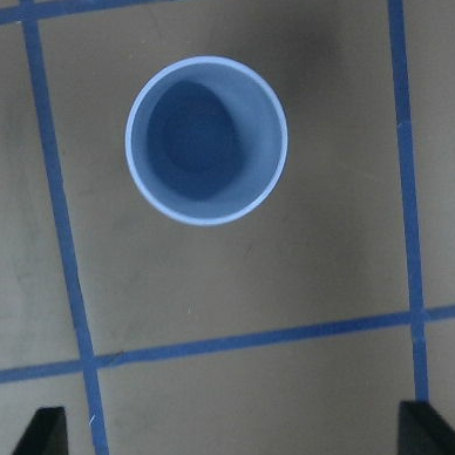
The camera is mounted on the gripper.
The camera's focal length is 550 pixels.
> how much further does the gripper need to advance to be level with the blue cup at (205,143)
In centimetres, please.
21.2 centimetres
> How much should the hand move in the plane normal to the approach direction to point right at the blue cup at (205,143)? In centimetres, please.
left 0.1 centimetres / up 8.5 centimetres
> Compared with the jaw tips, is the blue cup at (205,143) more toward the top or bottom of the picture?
top
